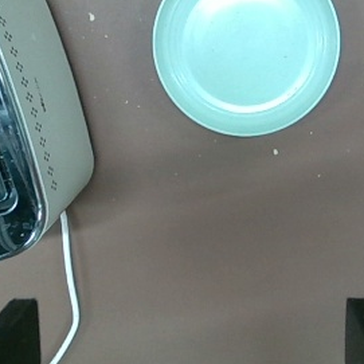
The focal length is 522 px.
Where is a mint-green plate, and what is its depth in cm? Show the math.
Pixel: (246, 42)
Endpoints: (152, 43), (340, 43)
Span in pixels = 340 − 152 = 188 px
Physical span ≈ 19.9 cm
Distance = focal length × physical span ÷ span in pixels = 522 × 19.9 ÷ 188 = 55.3 cm
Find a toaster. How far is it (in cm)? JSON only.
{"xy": [42, 94], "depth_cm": 46.5}
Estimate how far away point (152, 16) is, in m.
0.568
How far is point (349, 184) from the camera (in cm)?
60.1
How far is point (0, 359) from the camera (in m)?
0.125
